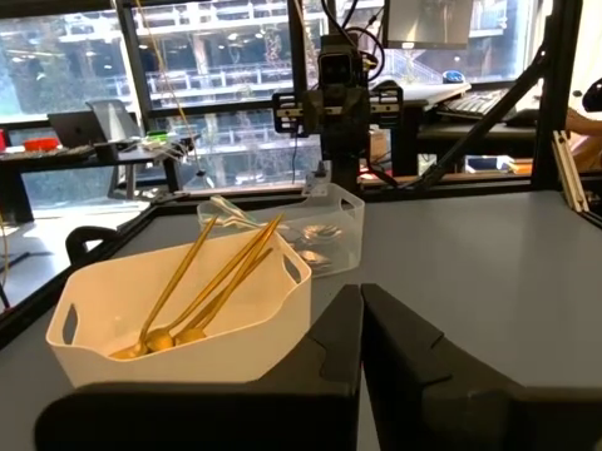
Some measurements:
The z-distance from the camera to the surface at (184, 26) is 3.29 m.
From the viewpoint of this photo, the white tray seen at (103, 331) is 0.38 m away.
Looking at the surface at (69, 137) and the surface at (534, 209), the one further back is the surface at (69, 137).
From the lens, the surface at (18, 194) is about 3.41 m away.
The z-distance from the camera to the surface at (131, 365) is 0.28 m.
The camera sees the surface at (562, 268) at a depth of 0.46 m.
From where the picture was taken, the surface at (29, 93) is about 3.42 m away.
